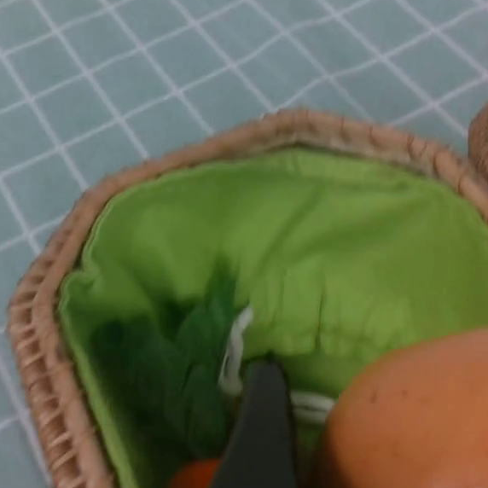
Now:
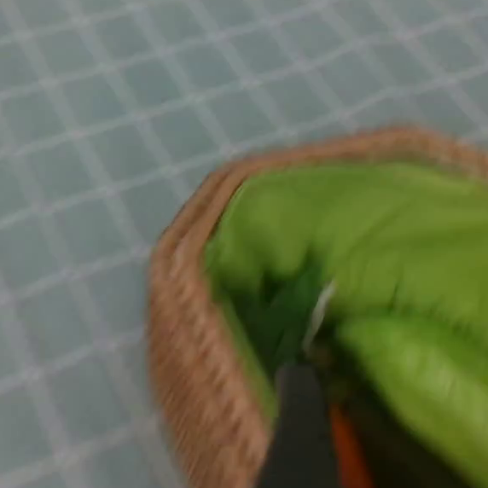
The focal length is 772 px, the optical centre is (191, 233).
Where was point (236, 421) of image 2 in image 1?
out of view
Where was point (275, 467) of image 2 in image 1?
on the gripper
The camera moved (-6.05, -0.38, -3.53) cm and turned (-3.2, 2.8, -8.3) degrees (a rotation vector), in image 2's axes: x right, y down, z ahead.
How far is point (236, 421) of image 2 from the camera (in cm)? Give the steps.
Same point in image 1: out of view, so can't triangulate
Depth ≈ 24.9 cm
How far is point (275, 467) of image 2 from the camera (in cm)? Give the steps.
Same point in image 1: it moves with the camera, so can't triangulate
Depth ≈ 8.7 cm
